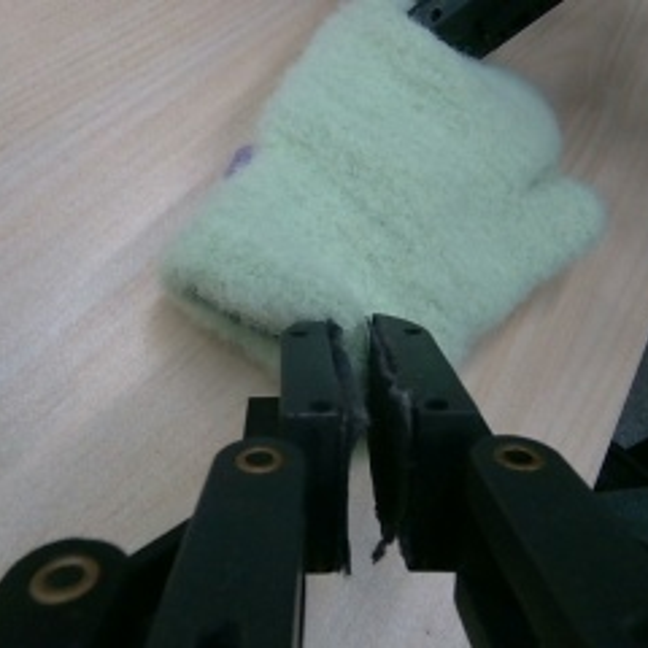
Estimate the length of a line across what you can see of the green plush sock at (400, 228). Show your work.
Actual size ≈ 6.6 cm
Opposite edges: (260, 133), (514, 306)
Size in the image = √((514 − 260)² + (306 − 133)²) = 307 px
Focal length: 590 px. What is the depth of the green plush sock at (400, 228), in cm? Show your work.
Depth = focal length × actual size ÷ size in the image = 590 × 6.6 ÷ 307 = 12.7 cm
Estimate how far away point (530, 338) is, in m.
0.149
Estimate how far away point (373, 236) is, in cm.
11.5
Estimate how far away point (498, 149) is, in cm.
13.6
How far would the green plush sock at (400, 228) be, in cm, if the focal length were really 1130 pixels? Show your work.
Depth = focal length × actual size ÷ size in the image = 1130 × 6.6 ÷ 307 = 24.3 cm
